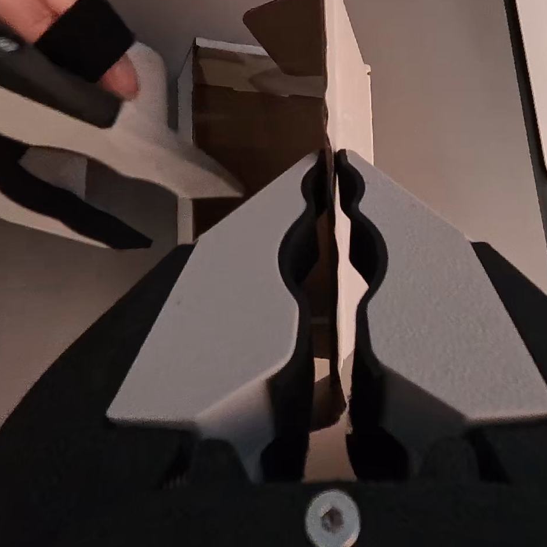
Q: Is the separation between the spot at x=348, y=349 and the camera under 20 cm? Write 1 for yes and 0 for no.
A: 1
Q: Can you tell how much farther the camera is from the spot at x=167, y=51 than from the spot at x=60, y=51? Give it in centimeters.
A: 11.0
Q: Tell me the distance from the viewpoint to the spot at x=177, y=12. Give it in centimeters.
A: 27.6
Q: For this image, is the spot at x=218, y=374 less than 20 cm away from the camera? Write 1 for yes and 0 for no.
A: 1
Q: From where this photo was taken, how far away is the spot at x=59, y=87? Give it in centimeters.
A: 15.0
